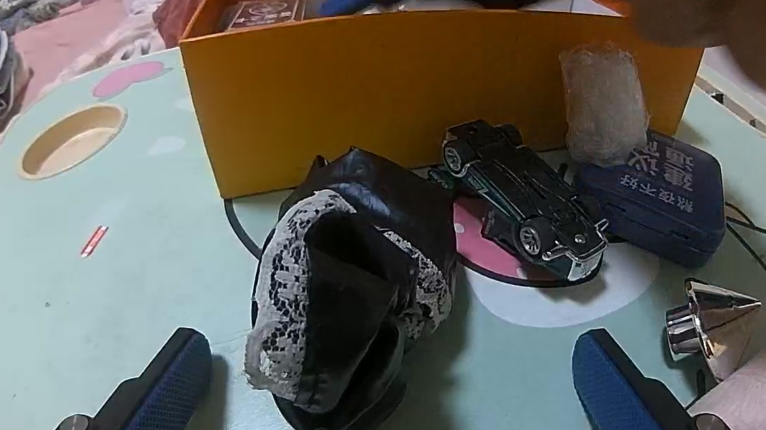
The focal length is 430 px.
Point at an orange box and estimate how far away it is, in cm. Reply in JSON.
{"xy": [282, 95], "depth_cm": 14.0}
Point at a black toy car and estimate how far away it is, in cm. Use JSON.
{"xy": [538, 216], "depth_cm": 12.4}
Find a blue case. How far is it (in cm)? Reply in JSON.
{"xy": [662, 199], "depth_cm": 13.3}
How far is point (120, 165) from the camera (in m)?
0.184
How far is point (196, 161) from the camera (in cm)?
18.4
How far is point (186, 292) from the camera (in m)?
0.130
